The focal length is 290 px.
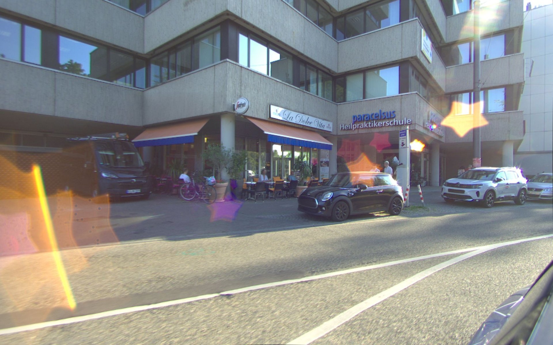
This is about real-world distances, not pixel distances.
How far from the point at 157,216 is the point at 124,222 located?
95cm

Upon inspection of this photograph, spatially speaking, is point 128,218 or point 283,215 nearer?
point 128,218

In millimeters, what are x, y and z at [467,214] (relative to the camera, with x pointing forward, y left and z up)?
(9661, -6569, -1470)

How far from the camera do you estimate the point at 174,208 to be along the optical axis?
977 centimetres

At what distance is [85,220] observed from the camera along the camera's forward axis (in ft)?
25.7

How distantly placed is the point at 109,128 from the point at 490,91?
2662 cm

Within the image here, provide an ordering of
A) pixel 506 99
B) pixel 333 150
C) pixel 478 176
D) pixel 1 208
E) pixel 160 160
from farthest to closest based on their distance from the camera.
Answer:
1. pixel 506 99
2. pixel 333 150
3. pixel 160 160
4. pixel 478 176
5. pixel 1 208

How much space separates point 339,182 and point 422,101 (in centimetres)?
1034

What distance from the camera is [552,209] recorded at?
1089 centimetres

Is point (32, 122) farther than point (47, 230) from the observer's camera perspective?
Yes

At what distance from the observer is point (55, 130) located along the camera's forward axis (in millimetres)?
15253

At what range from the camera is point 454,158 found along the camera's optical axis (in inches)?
1410

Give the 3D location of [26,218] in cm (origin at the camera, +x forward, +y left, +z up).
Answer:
(805, 694, -133)

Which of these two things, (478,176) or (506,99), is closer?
(478,176)

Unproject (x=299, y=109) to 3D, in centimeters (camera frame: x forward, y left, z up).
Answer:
(1519, -139, 304)

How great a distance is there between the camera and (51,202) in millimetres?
10663

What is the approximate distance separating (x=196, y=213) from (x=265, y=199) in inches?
150

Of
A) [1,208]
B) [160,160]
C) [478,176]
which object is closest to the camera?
[1,208]

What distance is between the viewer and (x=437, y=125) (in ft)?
62.9

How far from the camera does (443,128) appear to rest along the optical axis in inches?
826

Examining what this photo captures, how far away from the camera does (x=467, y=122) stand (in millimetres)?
22052

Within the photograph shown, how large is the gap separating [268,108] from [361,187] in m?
6.19

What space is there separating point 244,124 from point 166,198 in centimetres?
486
